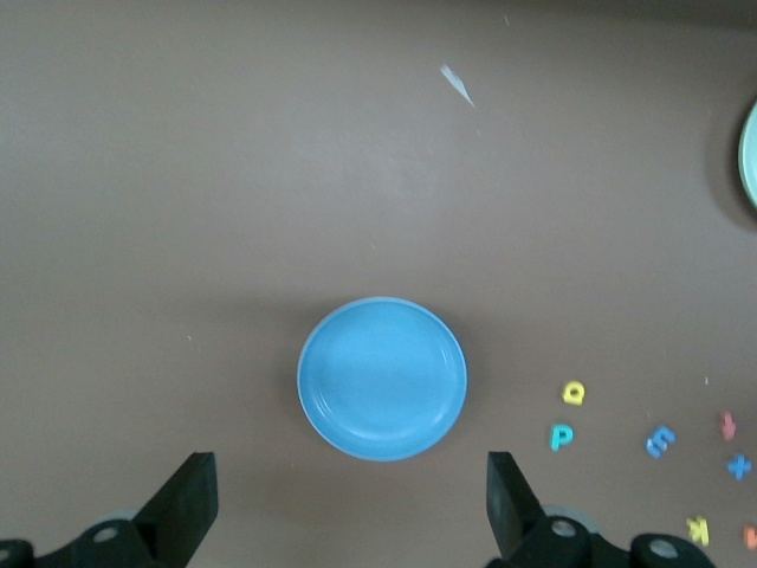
Measured along the approach axis, the fingertips are short of the blue plate at (381, 378) by 15.1in.
The off-center distance of the blue plate at (381, 378) from the gripper centerline is 0.3in to the right.
